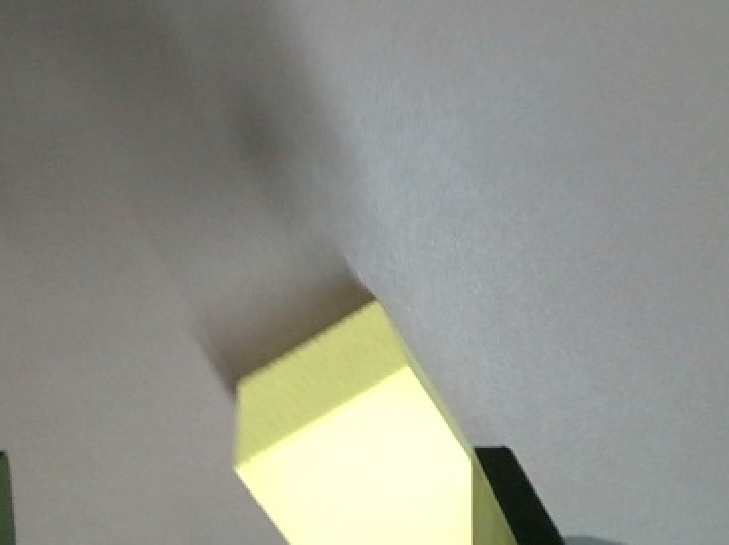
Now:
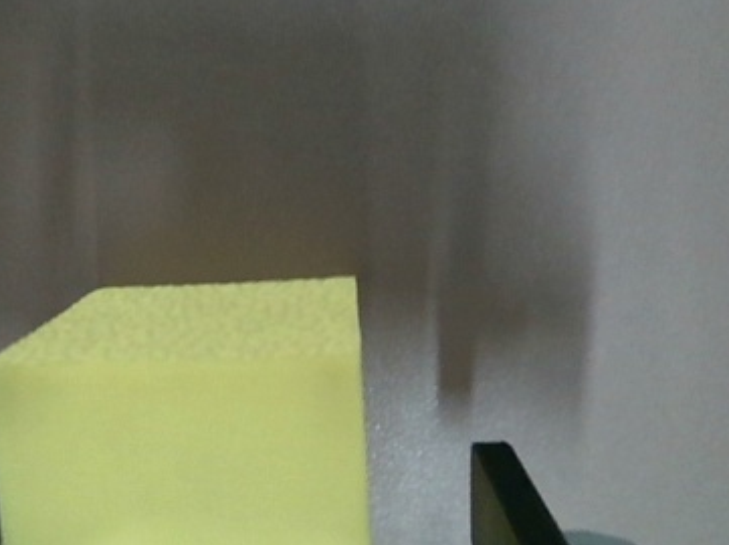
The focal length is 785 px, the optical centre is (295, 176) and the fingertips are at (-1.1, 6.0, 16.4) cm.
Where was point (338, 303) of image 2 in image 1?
[380, 330]
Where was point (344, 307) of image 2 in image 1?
[385, 333]
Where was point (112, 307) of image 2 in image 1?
[262, 397]
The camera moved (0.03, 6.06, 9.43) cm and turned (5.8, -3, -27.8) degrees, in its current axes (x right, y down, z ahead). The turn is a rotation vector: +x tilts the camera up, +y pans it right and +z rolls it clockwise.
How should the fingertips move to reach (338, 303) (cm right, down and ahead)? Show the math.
Match in image 1: (380, 330)
Lens distortion: small
With the camera's turn undone = (380, 330) rotated by (-5.8, 3, 27.8) degrees = (319, 445)
Disparity in y = 445 - 303 = 142 px
Pixels from centre = 445 - 176 = 269 px
Depth = (focal length × move down - pixels from centre × move ahead) / disparity = (785 × 6.06 - 269 × 9.43) / 142 = (4757.1 - 2536.67) / 142 = 2220.43 / 142 = 15.6 cm
Right of the camera = (x - centre x) × depth / focal length = (338 - 295) × 15.6 / 785 = 0.9 cm
Down from the camera = (y - centre y) × depth / focal length = (303 - 176) × 15.6 / 785 = 2.5 cm
Offset = (right, down, depth) - fingertips = (0.9, 2.5, 15.6) - (-1.1, 6.0, 16.4) = (2.0, -3.5, -0.8) cm
If I closed now, would that point be between the fingertips? no
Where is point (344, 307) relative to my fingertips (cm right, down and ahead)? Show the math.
Match in image 1: (385, 333)
Lens distortion: small
With the camera's turn undone = (385, 333) rotated by (-5.8, 3, 27.8) degrees = (322, 450)
Disparity in y = 450 - 307 = 143 px
Pixels from centre = 450 - 176 = 274 px
Depth = (focal length × move down - pixels from centre × move ahead) / disparity = (785 × 6.06 - 274 × 9.43) / 143 = (4757.1 - 2583.82) / 143 = 2173.28 / 143 = 15.2 cm
Right of the camera = (x - centre x) × depth / focal length = (344 - 295) × 15.2 / 785 = 0.9 cm
Down from the camera = (y - centre y) × depth / focal length = (307 - 176) × 15.2 / 785 = 2.5 cm
Offset = (right, down, depth) - fingertips = (0.9, 2.5, 15.2) - (-1.1, 6.0, 16.4) = (2.0, -3.5, -1.2) cm
If I closed now, would that point be between the fingertips? no
